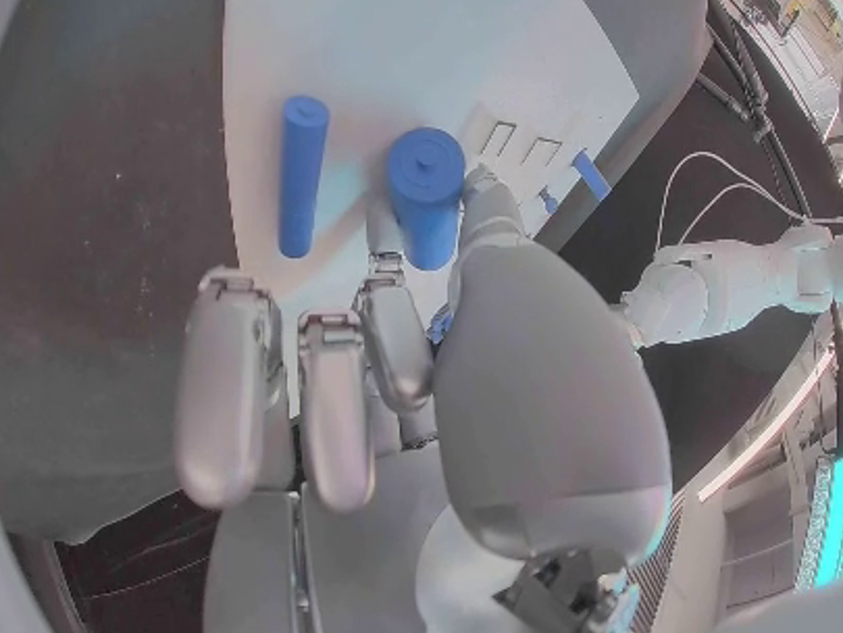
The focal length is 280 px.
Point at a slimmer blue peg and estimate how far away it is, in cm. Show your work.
Pixel: (304, 175)
Edges: (299, 257), (305, 97)
Span in pixels = √((305 - 299)² + (257 - 97)²) = 160 px
Physical span ≈ 4.9 cm
Distance from the camera = focal length × physical span / span in pixels = 280 × 4.9 / 160 = 8.6 cm
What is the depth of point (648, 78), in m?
0.24
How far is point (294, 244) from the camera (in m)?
0.10
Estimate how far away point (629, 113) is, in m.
0.29
